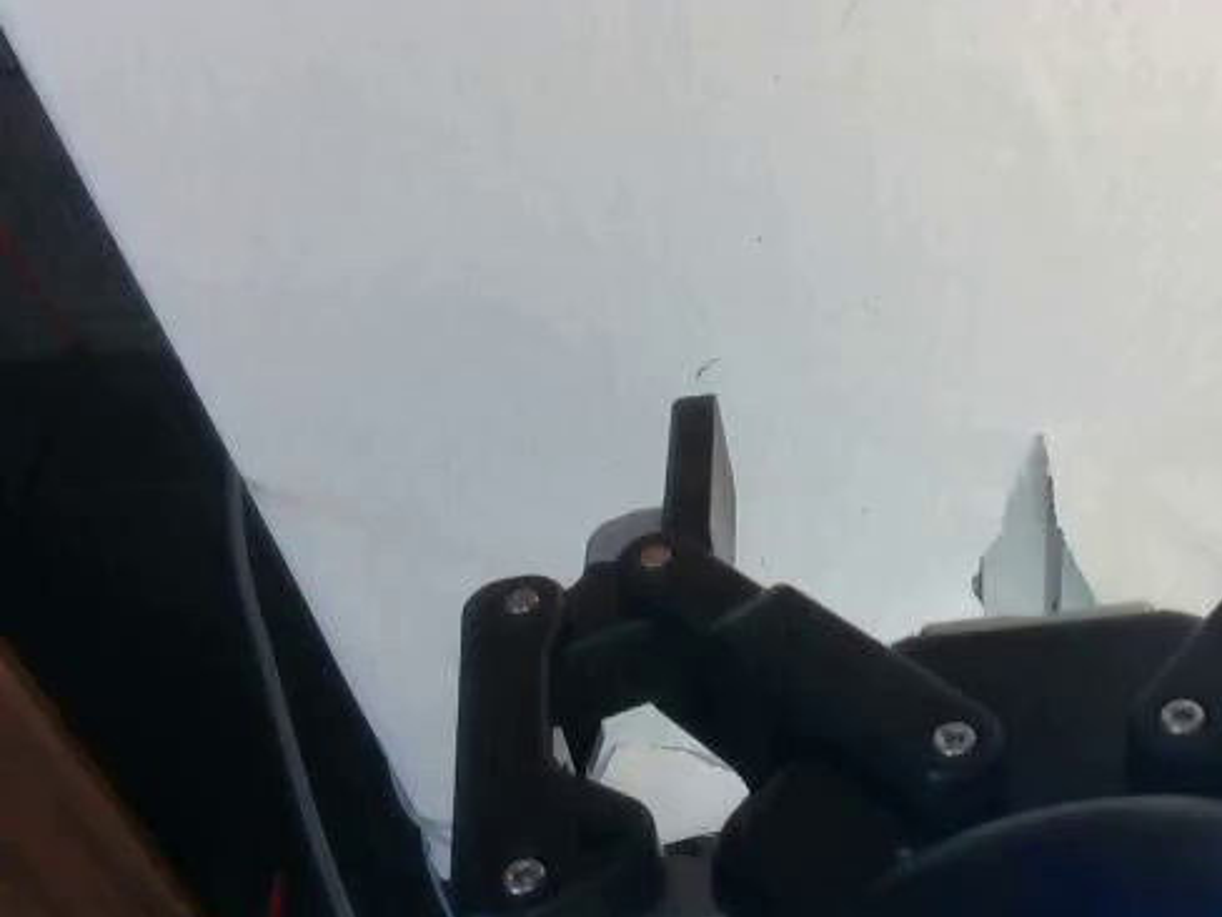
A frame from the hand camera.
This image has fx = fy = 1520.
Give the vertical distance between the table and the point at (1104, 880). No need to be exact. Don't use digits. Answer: Forty-five centimetres.
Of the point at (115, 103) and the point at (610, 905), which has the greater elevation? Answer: The point at (610, 905).
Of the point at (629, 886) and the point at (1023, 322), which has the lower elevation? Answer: The point at (1023, 322).
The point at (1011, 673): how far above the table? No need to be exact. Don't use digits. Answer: Forty-two centimetres.
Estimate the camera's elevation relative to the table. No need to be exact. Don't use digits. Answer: Fifty-one centimetres.
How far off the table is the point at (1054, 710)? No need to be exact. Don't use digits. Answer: Forty-two centimetres.
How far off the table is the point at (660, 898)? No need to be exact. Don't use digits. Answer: Forty-four centimetres.
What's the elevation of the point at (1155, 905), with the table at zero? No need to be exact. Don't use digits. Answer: Forty-five centimetres.
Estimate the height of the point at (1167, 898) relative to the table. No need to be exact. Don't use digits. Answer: Forty-five centimetres.
